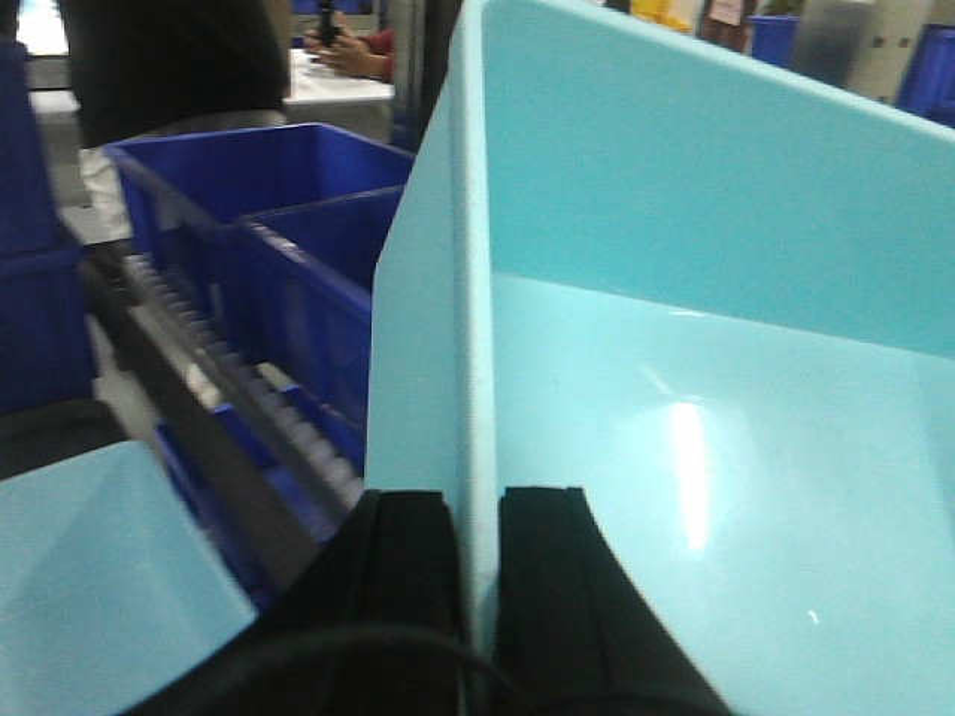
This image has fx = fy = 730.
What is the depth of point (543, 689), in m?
0.070
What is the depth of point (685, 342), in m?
0.267
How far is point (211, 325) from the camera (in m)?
0.903
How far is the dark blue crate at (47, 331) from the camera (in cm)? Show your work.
Real span ≈ 15.1 cm
Opposite edges: (47, 249), (47, 403)
Span in the image = 403 − 249 = 154 px
Distance = focal length × real span ÷ span in the image = 730 × 15.1 ÷ 154 = 71.6 cm
